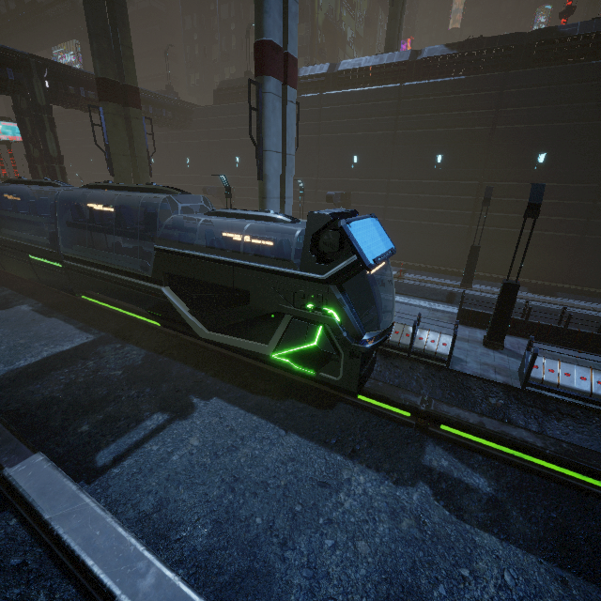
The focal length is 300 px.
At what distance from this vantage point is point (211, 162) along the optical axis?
1185 inches

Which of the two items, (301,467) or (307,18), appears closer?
(301,467)

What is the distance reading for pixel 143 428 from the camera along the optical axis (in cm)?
830

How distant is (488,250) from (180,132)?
30.3m

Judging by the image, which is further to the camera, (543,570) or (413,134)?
(413,134)

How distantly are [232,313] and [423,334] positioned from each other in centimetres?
656

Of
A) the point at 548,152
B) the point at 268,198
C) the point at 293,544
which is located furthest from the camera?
the point at 548,152

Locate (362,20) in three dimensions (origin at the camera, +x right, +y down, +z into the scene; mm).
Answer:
(8689, -39003, 41812)

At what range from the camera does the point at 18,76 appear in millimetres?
18297

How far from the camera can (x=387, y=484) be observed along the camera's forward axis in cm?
700

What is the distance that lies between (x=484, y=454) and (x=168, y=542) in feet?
25.0

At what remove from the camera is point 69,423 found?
8398mm

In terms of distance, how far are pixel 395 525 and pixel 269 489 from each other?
2.73 meters

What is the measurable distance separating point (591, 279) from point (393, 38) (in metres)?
21.4

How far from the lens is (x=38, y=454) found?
258 inches

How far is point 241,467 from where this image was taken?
728cm

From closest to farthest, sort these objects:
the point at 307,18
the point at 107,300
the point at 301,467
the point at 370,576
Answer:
the point at 370,576, the point at 301,467, the point at 107,300, the point at 307,18

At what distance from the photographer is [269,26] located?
10.8 m

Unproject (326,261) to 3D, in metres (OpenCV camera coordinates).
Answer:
(0.66, -0.99, 7.66)

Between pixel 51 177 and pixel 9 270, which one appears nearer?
pixel 9 270

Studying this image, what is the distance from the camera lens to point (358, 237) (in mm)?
7090

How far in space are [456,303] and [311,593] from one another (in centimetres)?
1361

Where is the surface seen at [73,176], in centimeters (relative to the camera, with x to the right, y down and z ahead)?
(-3189, -1749, 4225)
